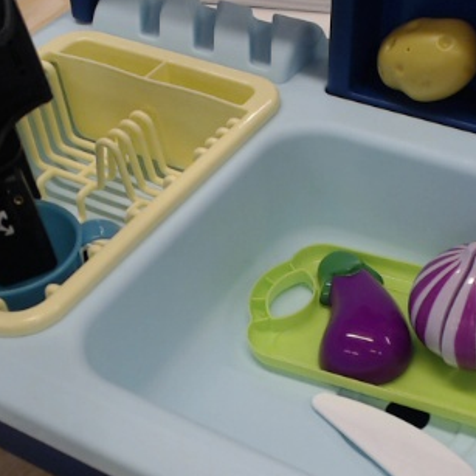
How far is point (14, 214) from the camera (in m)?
0.350
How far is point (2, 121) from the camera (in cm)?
34.5
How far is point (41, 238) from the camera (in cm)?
36.1
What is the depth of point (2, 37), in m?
0.335
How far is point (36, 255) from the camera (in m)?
0.374
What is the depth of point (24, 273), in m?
0.378
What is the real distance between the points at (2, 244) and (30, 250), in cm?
1.1
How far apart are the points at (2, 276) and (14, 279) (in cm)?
0.8
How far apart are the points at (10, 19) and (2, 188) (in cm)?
5.9
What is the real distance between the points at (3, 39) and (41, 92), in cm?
2.4
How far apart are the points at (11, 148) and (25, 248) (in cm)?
6.1
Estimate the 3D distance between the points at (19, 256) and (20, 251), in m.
0.002
